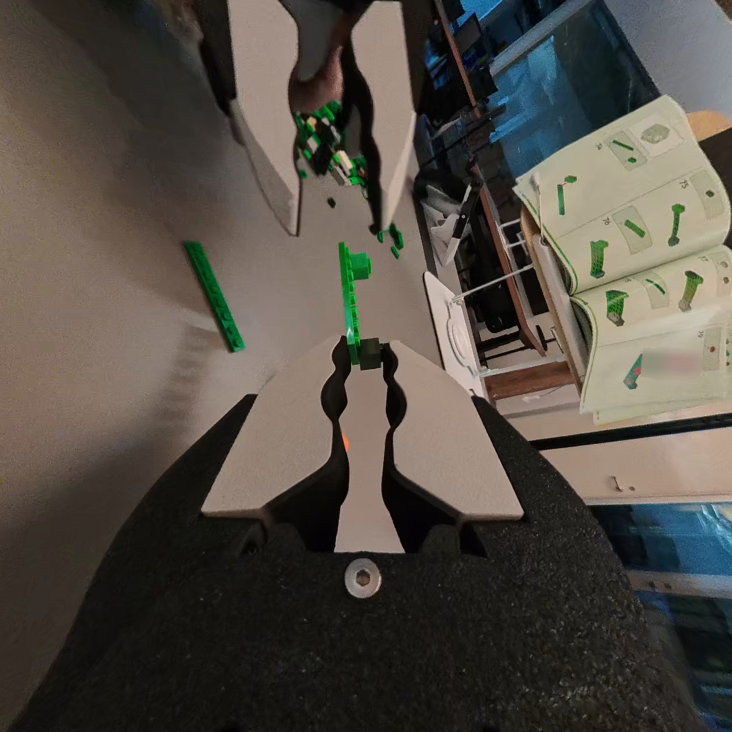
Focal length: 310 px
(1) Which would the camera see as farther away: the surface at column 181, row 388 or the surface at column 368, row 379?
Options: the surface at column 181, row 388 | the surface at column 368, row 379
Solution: the surface at column 368, row 379
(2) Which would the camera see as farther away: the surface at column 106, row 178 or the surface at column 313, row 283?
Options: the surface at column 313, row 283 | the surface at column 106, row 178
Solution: the surface at column 313, row 283
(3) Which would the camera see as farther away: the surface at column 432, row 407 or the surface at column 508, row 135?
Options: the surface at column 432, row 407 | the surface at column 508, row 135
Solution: the surface at column 508, row 135
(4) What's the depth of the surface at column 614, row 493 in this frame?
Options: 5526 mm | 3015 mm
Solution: 3015 mm
